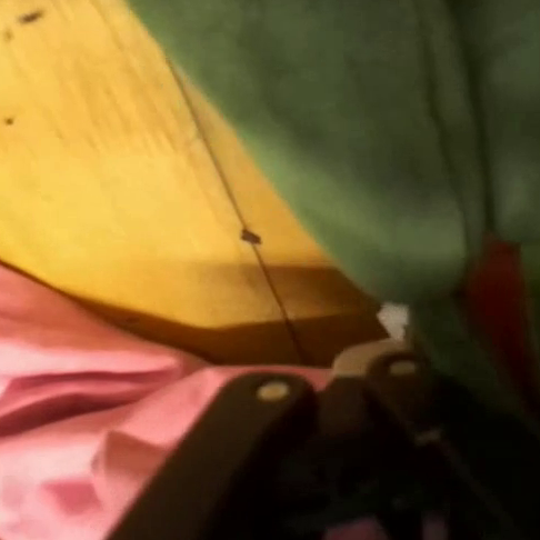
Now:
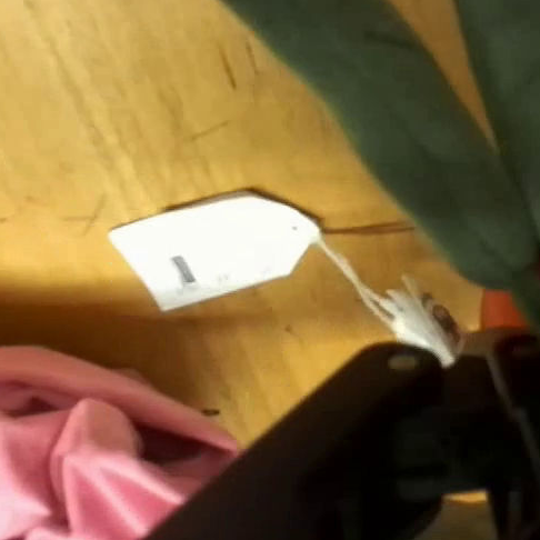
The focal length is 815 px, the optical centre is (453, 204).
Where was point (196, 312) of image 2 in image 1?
out of view
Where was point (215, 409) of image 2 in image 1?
out of view
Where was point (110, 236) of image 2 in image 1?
out of view
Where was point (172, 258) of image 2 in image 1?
out of view
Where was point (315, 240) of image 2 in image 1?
out of view
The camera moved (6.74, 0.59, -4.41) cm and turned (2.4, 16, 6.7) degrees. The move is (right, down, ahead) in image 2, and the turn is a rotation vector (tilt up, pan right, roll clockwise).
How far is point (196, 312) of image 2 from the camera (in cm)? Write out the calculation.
Match in image 1: out of view, so can't triangulate
Depth by eye ≈ 24.4 cm
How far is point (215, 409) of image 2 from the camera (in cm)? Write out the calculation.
Match in image 1: out of view, so can't triangulate
Depth by eye ≈ 27.3 cm
